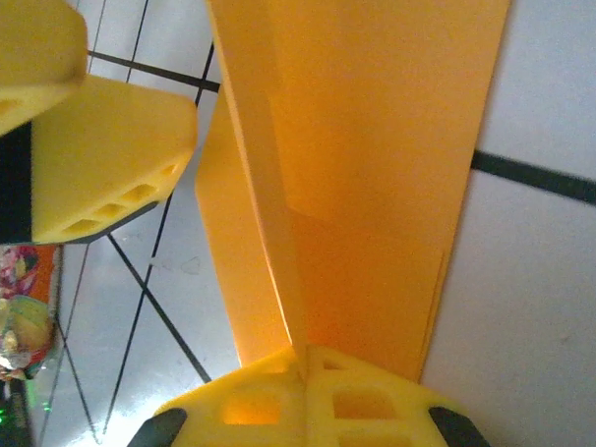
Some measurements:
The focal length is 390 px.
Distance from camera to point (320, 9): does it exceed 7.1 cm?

Yep

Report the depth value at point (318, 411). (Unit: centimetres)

Around 6.2 cm

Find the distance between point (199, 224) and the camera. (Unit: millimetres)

Around 157 mm

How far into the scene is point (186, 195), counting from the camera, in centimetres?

Around 16.8 cm

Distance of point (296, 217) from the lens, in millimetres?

Around 108 mm

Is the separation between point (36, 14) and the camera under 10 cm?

Yep

